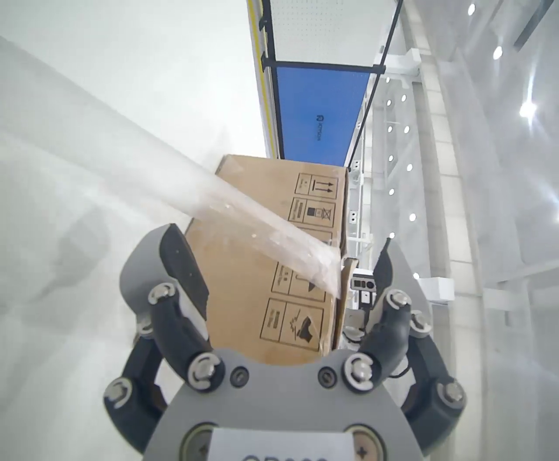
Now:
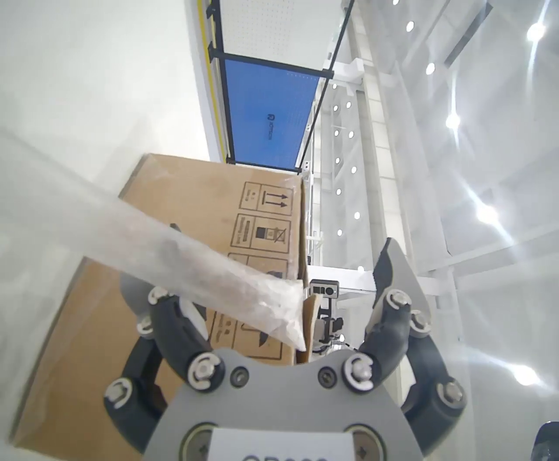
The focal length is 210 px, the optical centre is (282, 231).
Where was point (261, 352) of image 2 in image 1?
[309, 296]
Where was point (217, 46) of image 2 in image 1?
[269, 55]
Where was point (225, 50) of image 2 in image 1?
[277, 58]
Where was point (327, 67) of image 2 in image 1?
[378, 62]
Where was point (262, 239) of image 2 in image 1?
[312, 216]
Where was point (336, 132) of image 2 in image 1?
[389, 128]
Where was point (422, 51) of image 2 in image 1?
[487, 34]
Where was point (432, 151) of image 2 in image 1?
[502, 145]
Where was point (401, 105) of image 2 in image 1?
[465, 95]
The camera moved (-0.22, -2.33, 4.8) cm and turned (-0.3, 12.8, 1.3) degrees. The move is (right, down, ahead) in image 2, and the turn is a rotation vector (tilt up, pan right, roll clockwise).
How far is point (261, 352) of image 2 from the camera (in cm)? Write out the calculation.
In image 1: (309, 296)
Lens distortion: small
Without the rotation = (309, 296) rotated by (0.3, -12.8, -1.3) degrees = (263, 294)
Disparity in y = 294 - 352 = -58 px
Pixels from centre = 294 - 231 = 63 px
Depth = (focal length × move down - pixels from centre × move ahead) / disparity = (210 × (-2.33) - 63 × 4.8) / (-58) = (-489.3 - 302.4) / (-58) = -791.7 / (-58) = 13.7 cm
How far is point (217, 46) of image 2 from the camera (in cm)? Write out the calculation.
In image 1: (269, 55)
Lens distortion: too large to triangulate
Estimated depth ≈ 175.5 cm
